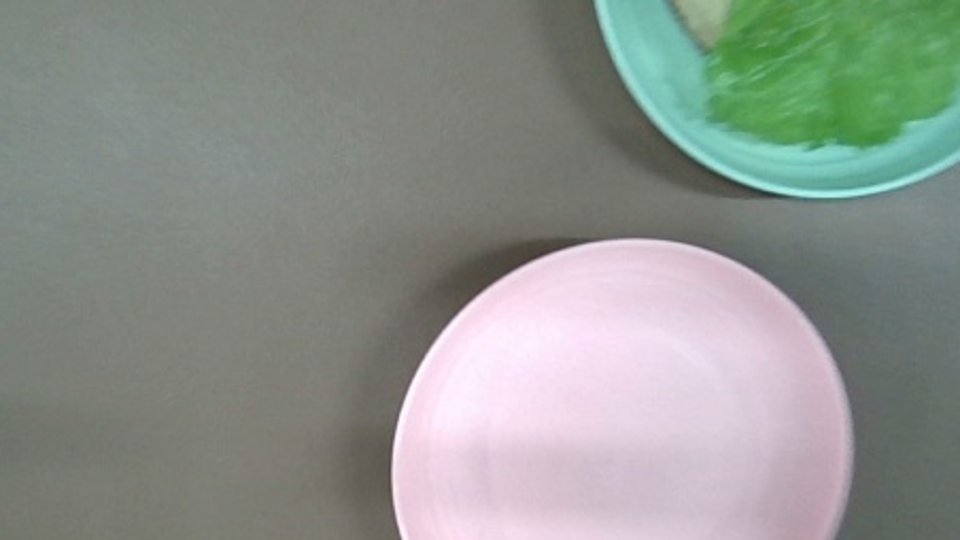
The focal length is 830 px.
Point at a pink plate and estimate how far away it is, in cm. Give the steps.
Location: (621, 449)
Edge pixels: (393, 461), (850, 461)
Apparent size = 850 − 393 = 457 px
Physical size ≈ 20.0 cm
Distance from the camera = focal length × physical size ÷ apparent size = 830 × 20.0 ÷ 457 = 36.3 cm
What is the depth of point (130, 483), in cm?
38.4
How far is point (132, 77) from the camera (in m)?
0.346
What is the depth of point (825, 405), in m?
0.358
